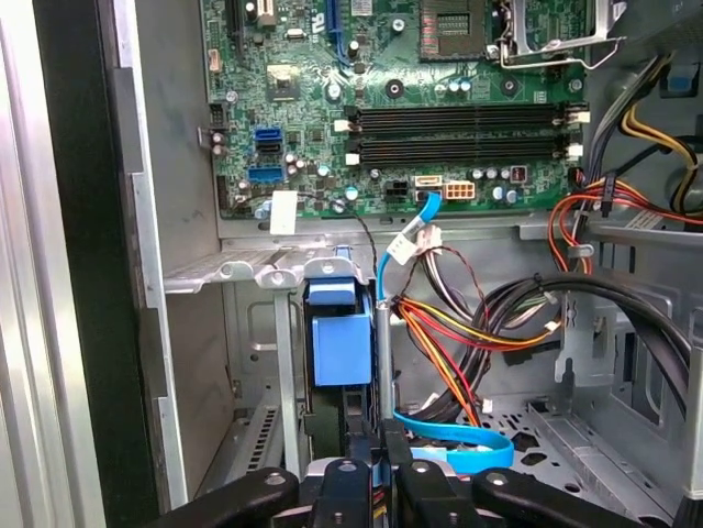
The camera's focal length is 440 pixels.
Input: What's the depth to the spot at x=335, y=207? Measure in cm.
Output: about 28.8 centimeters
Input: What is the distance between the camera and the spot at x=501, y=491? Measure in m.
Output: about 0.101 meters
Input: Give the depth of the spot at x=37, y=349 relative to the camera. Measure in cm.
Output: about 31.8 centimeters
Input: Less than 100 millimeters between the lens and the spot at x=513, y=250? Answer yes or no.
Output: no
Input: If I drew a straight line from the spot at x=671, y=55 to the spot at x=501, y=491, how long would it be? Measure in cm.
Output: about 29.5 centimeters
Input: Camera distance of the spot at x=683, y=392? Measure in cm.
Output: about 19.2 centimeters
